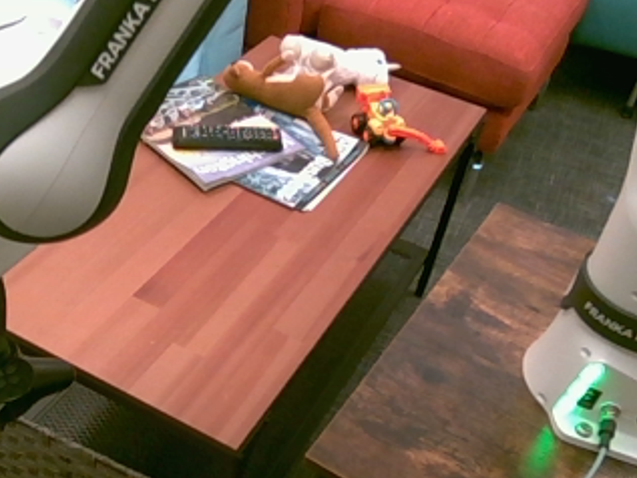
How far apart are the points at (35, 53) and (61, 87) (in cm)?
6.3
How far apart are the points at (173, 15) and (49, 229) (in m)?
0.14
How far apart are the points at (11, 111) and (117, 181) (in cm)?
7.0
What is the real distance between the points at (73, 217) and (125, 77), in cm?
8.4
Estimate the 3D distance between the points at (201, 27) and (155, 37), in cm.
2.6
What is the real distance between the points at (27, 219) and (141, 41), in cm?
11.6
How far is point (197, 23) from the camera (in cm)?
41.6
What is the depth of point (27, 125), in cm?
41.6
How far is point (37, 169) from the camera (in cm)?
42.6
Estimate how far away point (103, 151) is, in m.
0.44
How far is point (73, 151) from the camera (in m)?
0.43
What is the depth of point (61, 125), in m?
0.42
